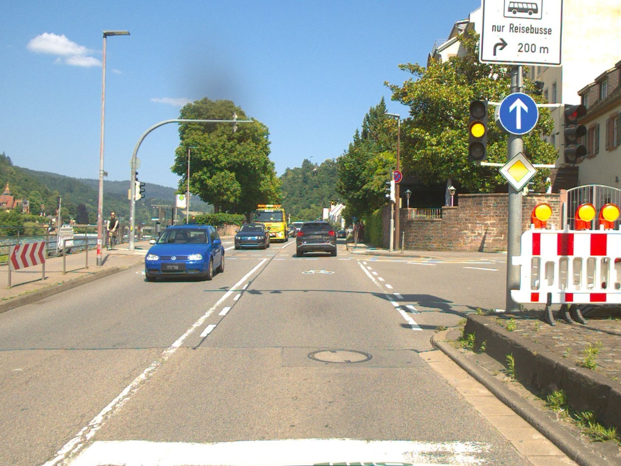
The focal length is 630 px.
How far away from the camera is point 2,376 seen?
6337 millimetres

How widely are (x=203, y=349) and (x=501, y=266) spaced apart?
14.1 meters

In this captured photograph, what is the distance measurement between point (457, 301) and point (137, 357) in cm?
678

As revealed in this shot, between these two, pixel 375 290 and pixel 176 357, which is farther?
pixel 375 290

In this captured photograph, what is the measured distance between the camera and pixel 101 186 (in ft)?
66.6

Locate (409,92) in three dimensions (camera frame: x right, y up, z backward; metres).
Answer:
(5.26, 7.11, -33.14)

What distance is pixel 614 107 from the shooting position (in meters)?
29.8

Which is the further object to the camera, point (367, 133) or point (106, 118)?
point (367, 133)

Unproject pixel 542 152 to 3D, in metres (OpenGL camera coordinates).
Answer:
(11.14, 3.67, -29.71)

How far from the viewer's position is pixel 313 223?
88.4 feet

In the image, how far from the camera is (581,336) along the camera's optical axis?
624cm

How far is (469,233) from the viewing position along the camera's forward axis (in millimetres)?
28291

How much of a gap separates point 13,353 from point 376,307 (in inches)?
239

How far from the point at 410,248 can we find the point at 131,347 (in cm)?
2380

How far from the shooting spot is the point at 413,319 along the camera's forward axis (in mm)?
9992

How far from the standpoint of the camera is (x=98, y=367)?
6.78 m

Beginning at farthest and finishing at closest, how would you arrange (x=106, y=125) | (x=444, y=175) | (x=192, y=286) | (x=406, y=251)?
1. (x=444, y=175)
2. (x=406, y=251)
3. (x=106, y=125)
4. (x=192, y=286)

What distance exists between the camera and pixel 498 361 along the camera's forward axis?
6615 mm

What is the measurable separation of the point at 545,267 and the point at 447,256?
5.71 meters

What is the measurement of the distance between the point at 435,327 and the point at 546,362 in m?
3.72

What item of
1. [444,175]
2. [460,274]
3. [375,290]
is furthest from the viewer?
[444,175]

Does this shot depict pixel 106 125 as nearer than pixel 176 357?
No

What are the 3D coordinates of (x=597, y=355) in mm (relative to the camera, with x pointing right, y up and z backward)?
(2381, -966, -5127)
